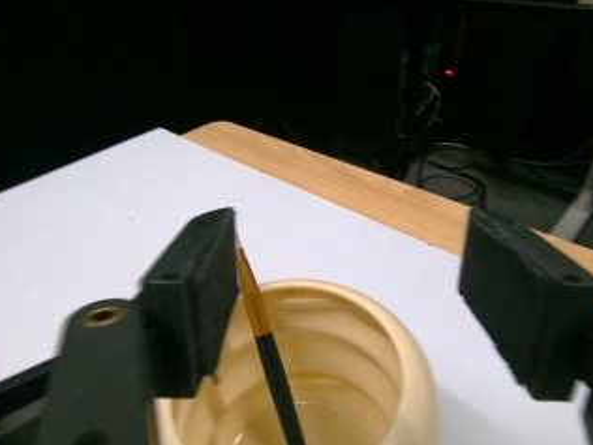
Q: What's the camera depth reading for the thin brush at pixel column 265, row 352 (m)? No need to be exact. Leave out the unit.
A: 0.15
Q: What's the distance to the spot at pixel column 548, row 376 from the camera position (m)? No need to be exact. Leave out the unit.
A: 0.07
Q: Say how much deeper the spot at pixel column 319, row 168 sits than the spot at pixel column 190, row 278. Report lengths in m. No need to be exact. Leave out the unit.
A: 0.41
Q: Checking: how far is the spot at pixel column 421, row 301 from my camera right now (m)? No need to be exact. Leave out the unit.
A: 0.29
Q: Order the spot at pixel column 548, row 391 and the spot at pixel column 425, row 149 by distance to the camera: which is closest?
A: spot at pixel column 548, row 391
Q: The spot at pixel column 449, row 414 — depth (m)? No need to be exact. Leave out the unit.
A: 0.22
